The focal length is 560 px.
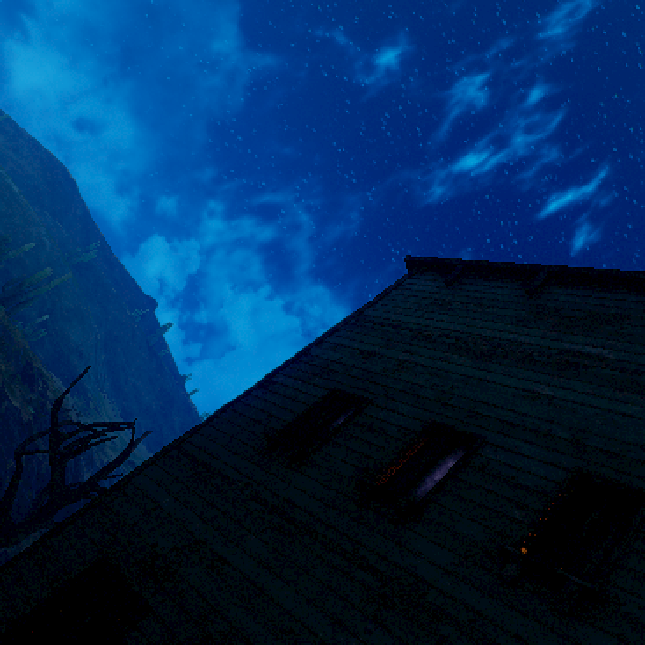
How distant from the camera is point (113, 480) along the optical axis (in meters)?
46.5

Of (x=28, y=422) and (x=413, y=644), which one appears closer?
(x=413, y=644)

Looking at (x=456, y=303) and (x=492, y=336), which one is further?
(x=456, y=303)

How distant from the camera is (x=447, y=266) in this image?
36.6 ft

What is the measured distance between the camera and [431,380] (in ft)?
26.3

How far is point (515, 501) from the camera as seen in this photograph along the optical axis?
552 centimetres

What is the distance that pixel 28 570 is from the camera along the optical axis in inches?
288

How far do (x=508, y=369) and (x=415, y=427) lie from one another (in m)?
1.62

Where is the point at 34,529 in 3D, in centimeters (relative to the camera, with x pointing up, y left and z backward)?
(-535, 733, -1467)

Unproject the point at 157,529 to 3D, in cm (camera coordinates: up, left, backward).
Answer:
(-265, 209, -713)

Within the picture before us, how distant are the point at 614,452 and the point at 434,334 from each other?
392 cm

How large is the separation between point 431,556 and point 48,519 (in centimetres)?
1290

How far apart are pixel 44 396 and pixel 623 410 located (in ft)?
111

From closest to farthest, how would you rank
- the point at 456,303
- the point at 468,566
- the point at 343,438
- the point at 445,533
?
1. the point at 468,566
2. the point at 445,533
3. the point at 343,438
4. the point at 456,303

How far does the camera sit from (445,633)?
4500 mm

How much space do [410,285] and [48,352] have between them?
5300 cm

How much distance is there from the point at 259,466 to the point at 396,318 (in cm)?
392

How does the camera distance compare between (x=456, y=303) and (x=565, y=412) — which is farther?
(x=456, y=303)

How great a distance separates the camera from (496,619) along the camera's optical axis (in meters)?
4.45

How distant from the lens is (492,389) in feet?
24.1

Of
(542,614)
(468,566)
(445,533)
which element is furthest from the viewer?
(445,533)

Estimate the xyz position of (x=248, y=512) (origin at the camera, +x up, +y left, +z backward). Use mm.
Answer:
(-2353, 902, -6847)

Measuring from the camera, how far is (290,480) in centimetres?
709
